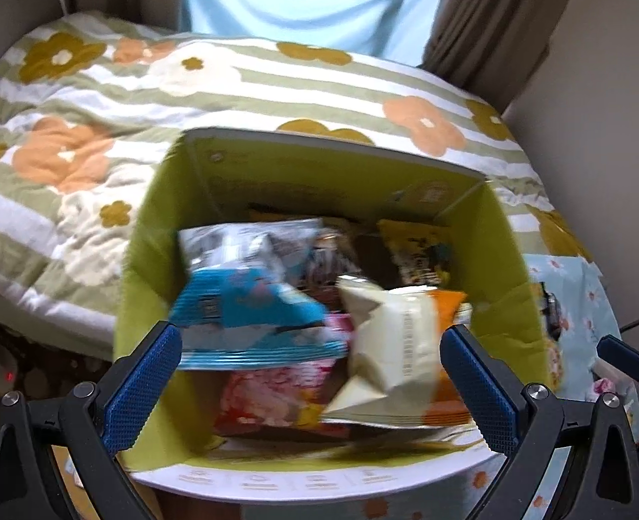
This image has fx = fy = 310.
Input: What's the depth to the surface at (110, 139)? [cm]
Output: roughly 56.9 cm
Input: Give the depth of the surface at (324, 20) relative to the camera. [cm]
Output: roughly 99.9 cm
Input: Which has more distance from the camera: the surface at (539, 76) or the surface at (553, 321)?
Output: the surface at (539, 76)
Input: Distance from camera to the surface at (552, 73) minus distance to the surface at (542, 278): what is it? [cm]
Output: roughly 44.7 cm
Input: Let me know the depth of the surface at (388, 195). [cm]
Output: roughly 31.2 cm
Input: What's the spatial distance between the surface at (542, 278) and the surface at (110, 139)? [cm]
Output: roughly 95.8 cm
